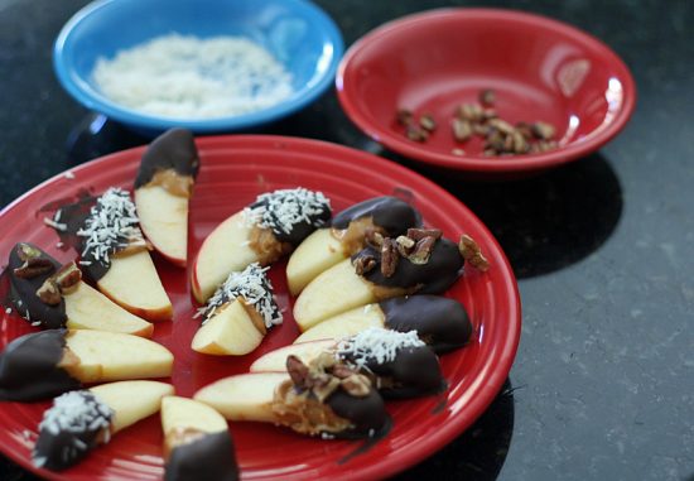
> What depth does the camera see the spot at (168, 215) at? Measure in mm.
Around 560 mm.
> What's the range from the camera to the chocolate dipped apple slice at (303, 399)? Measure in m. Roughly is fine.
I'd estimate 0.47 m.
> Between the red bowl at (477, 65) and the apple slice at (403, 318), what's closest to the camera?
Looks like the apple slice.
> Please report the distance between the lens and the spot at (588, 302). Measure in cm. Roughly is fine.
Close to 57 cm.
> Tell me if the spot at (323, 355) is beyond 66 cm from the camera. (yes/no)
no
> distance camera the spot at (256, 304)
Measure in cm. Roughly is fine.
That's 52 cm.
